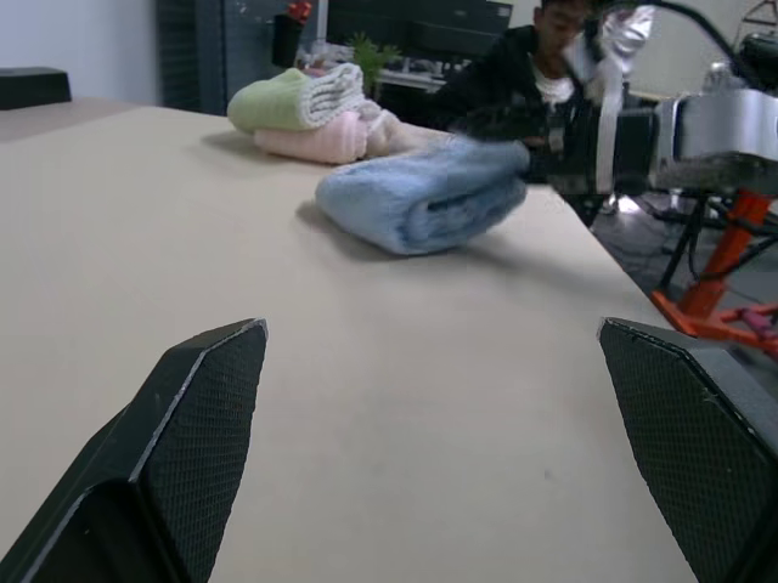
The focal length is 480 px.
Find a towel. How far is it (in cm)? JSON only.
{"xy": [419, 203], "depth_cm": 34.5}
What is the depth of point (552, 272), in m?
0.370
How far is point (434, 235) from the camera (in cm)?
36.0
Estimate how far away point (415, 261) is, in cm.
34.6
